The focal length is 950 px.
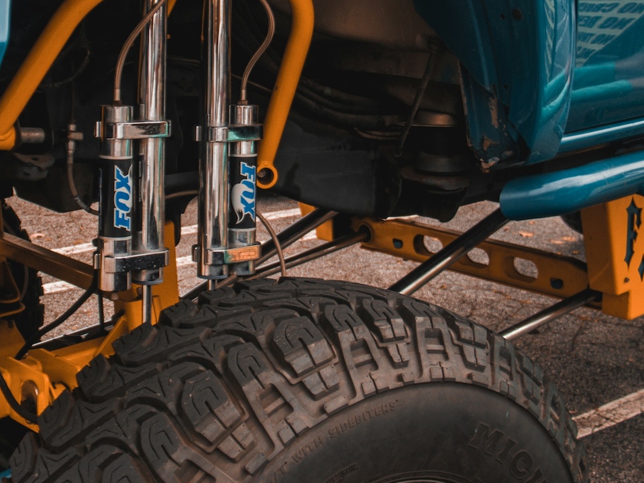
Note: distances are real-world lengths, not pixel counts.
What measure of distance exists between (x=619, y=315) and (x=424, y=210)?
80 cm

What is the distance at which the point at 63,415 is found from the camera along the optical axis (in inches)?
56.1

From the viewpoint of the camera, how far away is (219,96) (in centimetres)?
154

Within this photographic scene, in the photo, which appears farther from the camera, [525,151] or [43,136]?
[525,151]

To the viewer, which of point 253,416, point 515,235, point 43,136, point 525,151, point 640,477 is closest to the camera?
point 253,416

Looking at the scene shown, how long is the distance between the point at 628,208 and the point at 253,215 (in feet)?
4.44

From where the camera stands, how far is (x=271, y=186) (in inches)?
71.9

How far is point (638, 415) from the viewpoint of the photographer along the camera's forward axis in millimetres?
3406

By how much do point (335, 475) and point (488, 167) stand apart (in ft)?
2.51

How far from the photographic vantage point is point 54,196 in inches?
76.2

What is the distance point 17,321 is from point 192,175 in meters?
0.96

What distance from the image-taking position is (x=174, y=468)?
1283 millimetres

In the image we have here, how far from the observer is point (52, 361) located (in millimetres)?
2059

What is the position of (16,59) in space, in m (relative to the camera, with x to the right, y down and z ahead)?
(-0.52, -0.31, 1.55)

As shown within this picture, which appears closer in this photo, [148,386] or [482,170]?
[148,386]

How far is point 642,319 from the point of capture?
4405mm

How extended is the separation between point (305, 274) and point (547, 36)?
10.0 feet

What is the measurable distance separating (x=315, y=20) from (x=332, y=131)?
270 mm

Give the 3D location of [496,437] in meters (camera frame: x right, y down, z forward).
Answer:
(0.27, 0.31, 1.58)

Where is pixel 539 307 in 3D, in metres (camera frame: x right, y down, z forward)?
(0.97, 0.29, 4.49)

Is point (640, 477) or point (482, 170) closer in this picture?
point (482, 170)

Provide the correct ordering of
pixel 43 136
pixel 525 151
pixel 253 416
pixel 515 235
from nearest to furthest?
1. pixel 253 416
2. pixel 43 136
3. pixel 525 151
4. pixel 515 235

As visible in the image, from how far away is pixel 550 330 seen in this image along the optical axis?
13.8 feet
